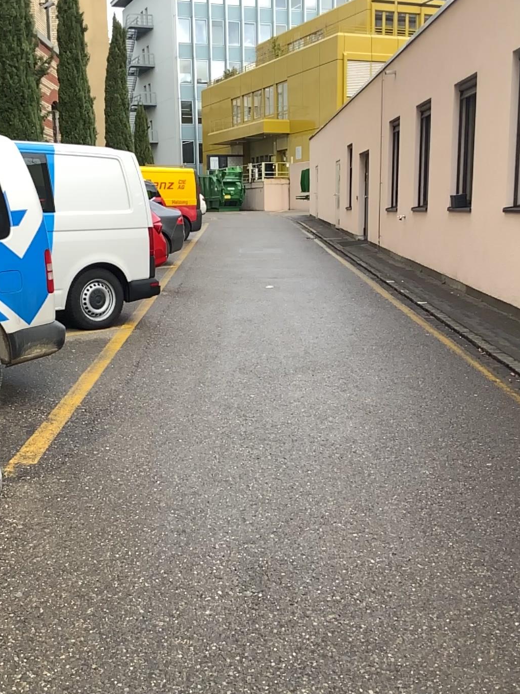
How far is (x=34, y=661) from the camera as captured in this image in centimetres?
259

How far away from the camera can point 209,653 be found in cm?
266

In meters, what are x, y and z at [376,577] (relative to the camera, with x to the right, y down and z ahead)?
(0.46, 0.92, 3.20)

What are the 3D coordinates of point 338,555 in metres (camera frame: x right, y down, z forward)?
(0.33, 0.87, 3.39)

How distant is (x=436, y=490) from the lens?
406cm

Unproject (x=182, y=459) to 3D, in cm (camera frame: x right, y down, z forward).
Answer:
(-43, 62, 442)

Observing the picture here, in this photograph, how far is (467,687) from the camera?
251 centimetres

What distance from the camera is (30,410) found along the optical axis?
16.3ft

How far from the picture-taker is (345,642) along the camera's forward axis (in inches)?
108

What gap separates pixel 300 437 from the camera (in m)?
4.80

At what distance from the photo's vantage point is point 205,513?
3.78 m

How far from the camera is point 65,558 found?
329cm
